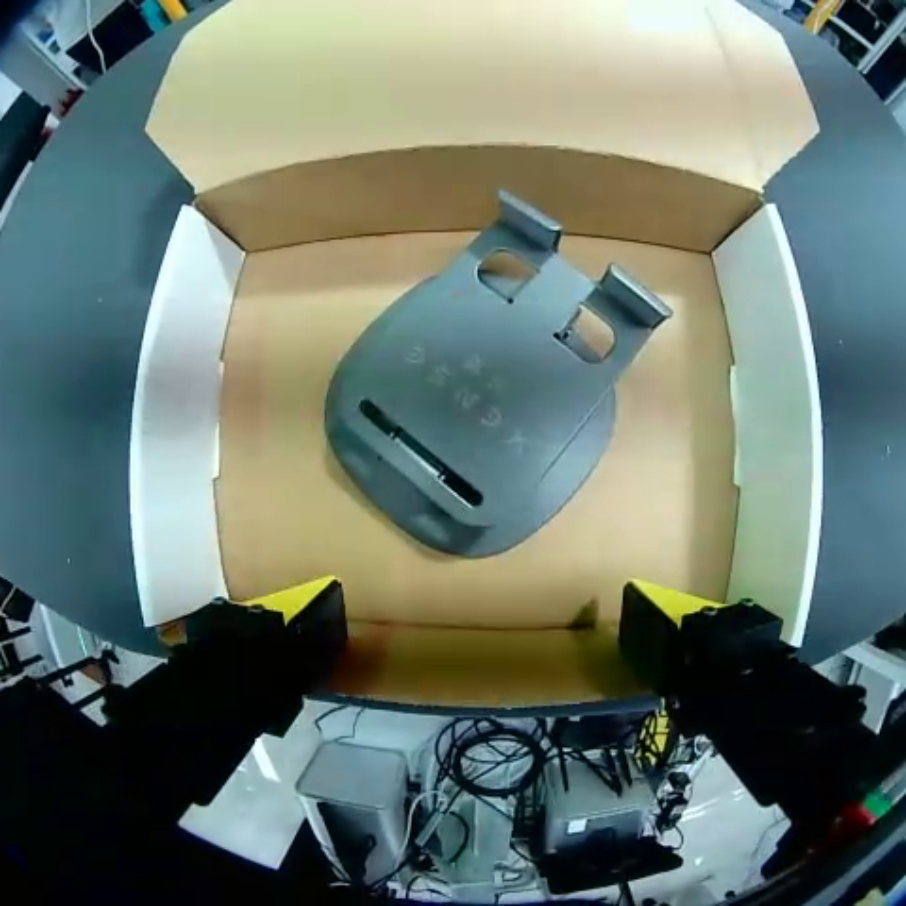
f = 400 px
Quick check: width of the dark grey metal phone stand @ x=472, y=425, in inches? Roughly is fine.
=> Maybe 3 in.
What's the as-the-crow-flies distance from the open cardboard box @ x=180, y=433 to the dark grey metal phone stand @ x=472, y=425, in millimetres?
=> About 100 mm.
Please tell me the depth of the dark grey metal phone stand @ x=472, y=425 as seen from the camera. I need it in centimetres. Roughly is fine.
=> I'd say 10 cm.
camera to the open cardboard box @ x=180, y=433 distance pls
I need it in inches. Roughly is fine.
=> Depth: 4 in.
